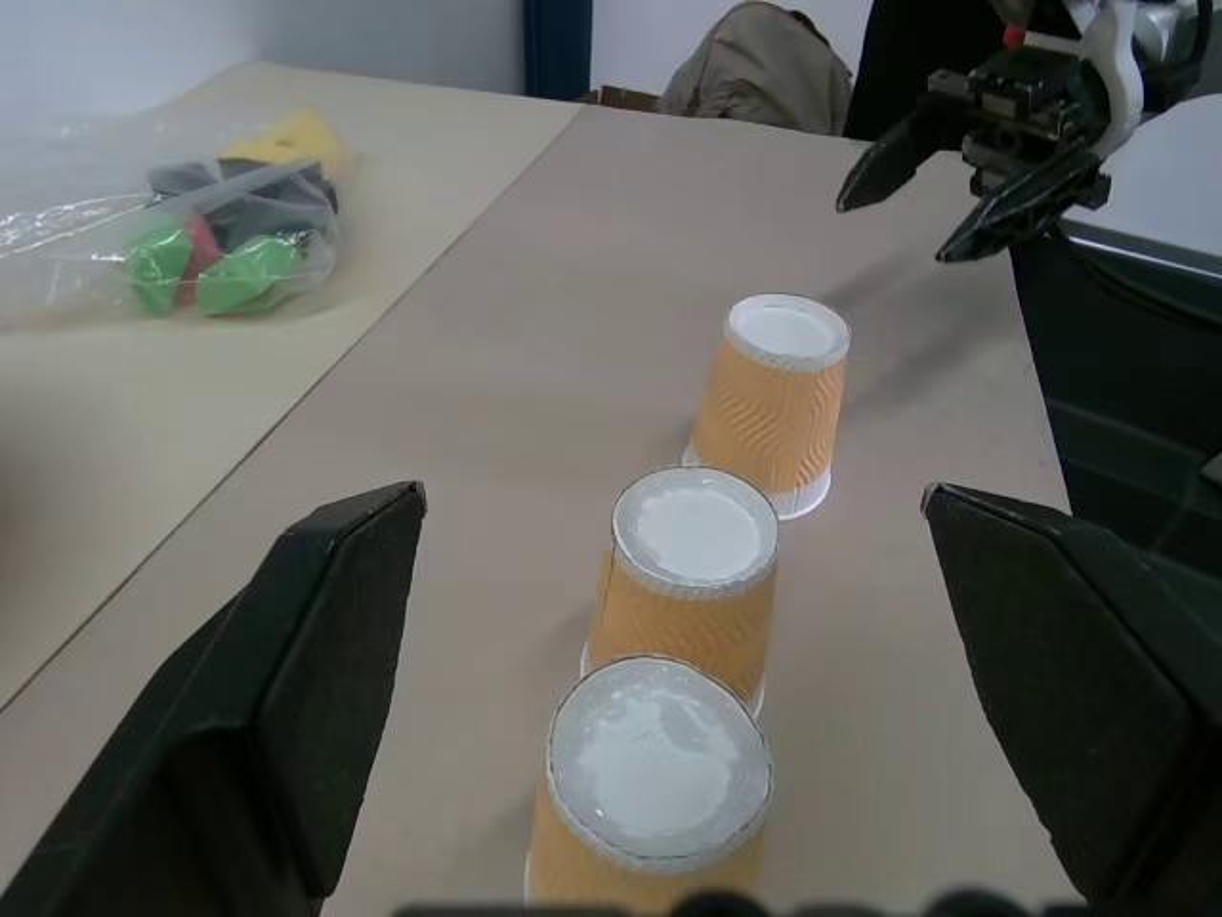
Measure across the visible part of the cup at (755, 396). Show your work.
Actual span ≈ 5.7 cm
Endpoints: (709, 382), (836, 422)
Apparent span = √((836 - 709)² + (422 - 382)²) = 133 px
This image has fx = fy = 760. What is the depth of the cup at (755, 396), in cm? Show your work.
Depth = focal length · actual span / apparent span = 760 · 5.7 / 133 = 32.6 cm
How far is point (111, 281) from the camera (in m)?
0.42
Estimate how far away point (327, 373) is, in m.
0.41
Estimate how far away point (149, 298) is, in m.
0.42
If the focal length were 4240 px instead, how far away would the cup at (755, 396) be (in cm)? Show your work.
Depth = focal length · actual span / apparent span = 4240 · 5.7 / 133 = 181.7 cm
